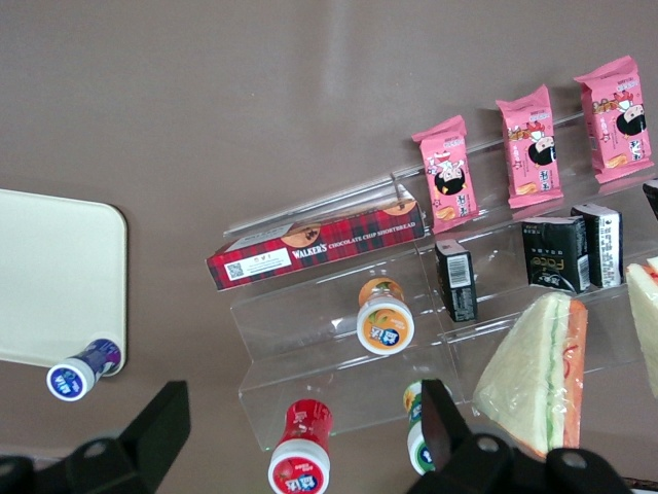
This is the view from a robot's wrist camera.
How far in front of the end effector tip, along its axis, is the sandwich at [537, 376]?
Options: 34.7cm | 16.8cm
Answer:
16.8cm
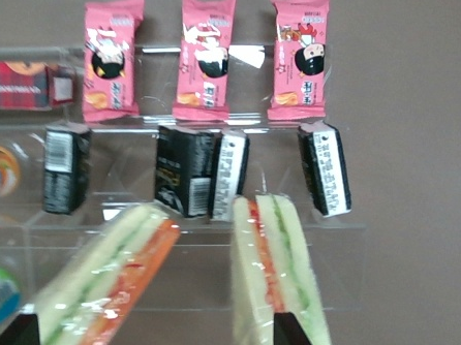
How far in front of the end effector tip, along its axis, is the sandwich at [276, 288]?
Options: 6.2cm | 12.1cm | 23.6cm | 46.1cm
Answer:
12.1cm
